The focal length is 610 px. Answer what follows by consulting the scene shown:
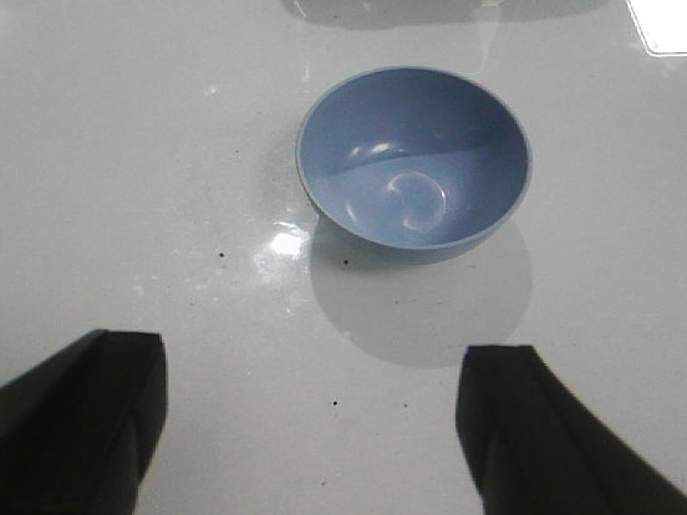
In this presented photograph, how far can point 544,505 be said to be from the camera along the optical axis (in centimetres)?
7.6

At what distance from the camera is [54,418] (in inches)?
3.36

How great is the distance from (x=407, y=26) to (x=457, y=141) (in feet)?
0.451

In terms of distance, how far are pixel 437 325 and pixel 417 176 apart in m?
0.106

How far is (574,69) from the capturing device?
1.514 ft

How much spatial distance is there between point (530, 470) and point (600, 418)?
283 millimetres

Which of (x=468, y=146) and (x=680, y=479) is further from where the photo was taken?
(x=468, y=146)

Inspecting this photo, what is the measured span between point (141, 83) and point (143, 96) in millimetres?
13

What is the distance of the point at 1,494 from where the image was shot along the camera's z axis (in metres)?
0.072

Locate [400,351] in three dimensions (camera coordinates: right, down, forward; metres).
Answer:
(0.032, 0.054, 0.351)

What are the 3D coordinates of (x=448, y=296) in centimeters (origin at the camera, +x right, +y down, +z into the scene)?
(6.3, 2.3, 36.9)

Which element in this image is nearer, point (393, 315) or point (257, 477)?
point (257, 477)

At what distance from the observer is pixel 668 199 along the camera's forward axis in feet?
1.323

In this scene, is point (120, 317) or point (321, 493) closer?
point (321, 493)

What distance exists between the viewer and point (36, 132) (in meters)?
0.430

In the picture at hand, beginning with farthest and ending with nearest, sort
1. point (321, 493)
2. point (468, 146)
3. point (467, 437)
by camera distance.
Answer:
point (468, 146), point (321, 493), point (467, 437)

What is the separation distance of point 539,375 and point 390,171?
318mm

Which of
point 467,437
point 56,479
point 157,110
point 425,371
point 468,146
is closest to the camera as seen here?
point 56,479

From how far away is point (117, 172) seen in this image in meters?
0.413

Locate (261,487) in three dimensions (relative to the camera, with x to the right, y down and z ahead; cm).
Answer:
(-4.2, 11.7, 31.6)

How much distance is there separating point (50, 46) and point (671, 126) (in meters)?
0.466

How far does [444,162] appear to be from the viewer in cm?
40.8

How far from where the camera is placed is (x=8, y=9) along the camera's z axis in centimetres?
49.4
